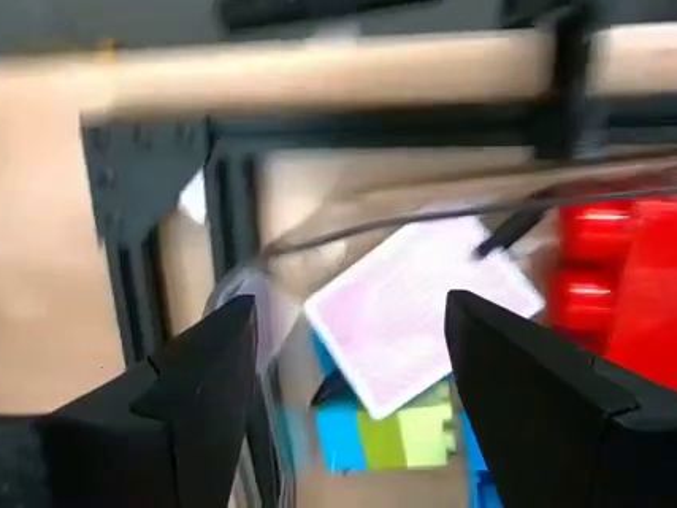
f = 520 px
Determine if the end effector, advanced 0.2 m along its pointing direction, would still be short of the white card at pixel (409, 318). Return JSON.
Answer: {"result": false}
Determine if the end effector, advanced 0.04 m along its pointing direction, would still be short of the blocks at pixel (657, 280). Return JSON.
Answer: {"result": true}
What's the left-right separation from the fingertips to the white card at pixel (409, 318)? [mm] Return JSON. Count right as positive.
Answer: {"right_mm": 35}
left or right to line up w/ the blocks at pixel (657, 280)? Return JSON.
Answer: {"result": "right"}
